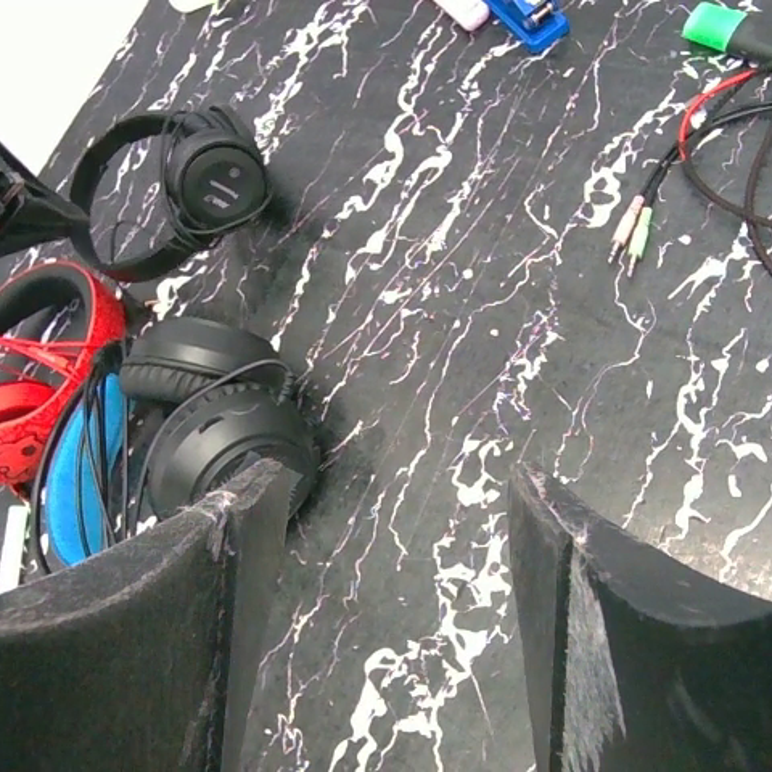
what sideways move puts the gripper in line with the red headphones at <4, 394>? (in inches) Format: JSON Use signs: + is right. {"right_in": -11.4}
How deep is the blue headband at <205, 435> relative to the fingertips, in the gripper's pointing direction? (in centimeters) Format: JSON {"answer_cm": 14.3}
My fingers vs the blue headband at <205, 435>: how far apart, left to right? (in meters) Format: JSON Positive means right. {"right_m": -0.111}
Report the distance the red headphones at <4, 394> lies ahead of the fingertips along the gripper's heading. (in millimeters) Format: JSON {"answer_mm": 235}
